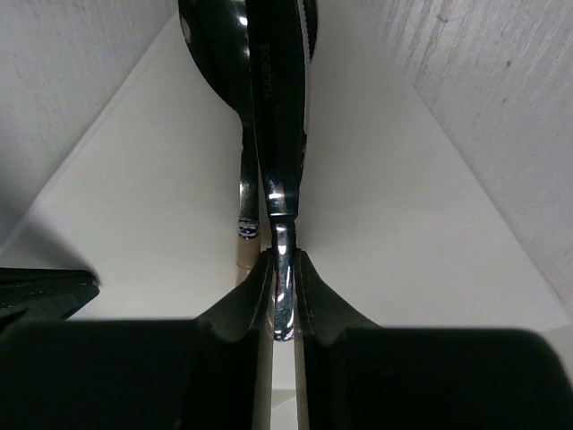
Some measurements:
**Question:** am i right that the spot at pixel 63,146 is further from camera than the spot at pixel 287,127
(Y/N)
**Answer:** Y.

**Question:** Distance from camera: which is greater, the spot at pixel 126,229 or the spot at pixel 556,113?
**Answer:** The spot at pixel 126,229.

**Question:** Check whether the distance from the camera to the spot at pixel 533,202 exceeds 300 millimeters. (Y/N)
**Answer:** N.

